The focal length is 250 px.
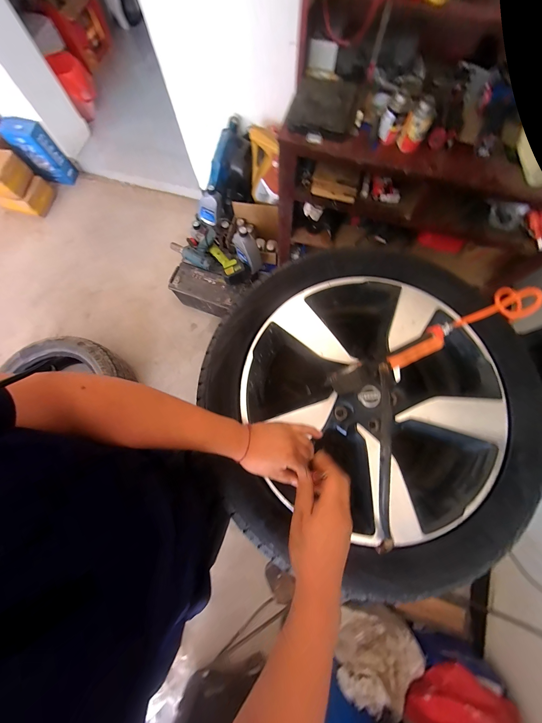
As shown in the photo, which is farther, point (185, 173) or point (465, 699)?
point (185, 173)

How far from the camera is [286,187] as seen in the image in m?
0.949

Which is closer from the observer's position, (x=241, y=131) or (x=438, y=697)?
(x=438, y=697)

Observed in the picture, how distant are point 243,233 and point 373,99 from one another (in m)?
0.611

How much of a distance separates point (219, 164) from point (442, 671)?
2.218m

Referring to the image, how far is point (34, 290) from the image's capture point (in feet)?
5.455

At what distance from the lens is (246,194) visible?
131.9 centimetres

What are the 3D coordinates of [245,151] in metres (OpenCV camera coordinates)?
(-0.118, -0.956, 1.148)

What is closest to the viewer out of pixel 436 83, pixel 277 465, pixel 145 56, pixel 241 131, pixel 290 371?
pixel 277 465

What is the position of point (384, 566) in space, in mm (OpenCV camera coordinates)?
(182, 328, 403)

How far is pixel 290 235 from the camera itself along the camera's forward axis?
45.54 inches

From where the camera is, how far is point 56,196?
5.371 feet

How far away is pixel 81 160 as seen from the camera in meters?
1.747

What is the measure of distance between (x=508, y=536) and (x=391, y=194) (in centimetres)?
105.6

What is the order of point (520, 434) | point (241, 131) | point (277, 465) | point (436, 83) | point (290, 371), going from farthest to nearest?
point (241, 131) → point (436, 83) → point (290, 371) → point (520, 434) → point (277, 465)

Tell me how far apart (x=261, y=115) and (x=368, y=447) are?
2502 mm

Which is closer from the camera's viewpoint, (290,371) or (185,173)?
(290,371)

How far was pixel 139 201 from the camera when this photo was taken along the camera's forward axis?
1.726 meters

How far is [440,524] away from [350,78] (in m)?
1.211

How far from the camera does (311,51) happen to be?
30.58 inches

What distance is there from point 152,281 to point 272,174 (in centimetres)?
93.7

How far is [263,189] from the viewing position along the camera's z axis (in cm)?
124.7

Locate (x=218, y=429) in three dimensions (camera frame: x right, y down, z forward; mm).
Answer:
(-80, 104, 382)
